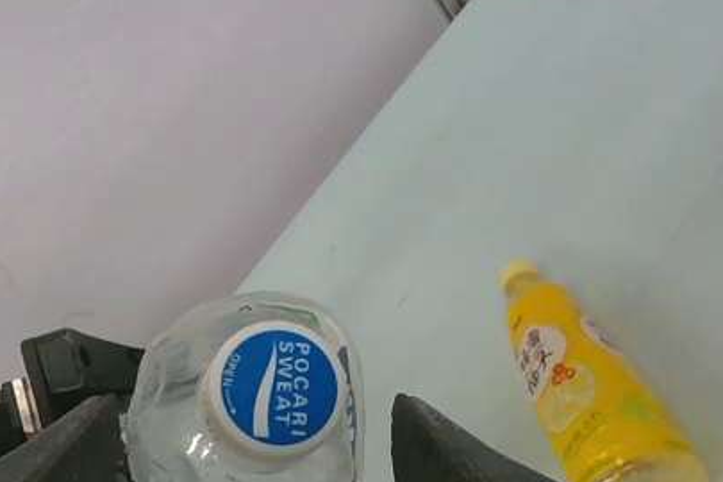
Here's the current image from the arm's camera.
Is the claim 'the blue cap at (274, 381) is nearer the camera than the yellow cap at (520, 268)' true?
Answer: yes
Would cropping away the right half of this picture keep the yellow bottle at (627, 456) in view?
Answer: no
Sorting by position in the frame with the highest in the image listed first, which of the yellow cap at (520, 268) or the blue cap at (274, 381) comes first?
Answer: the yellow cap
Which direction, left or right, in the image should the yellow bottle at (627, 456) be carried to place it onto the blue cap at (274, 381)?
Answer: left
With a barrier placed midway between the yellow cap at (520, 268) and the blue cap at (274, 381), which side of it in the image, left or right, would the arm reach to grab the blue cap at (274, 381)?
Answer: left
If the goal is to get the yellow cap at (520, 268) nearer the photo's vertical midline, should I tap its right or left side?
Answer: right
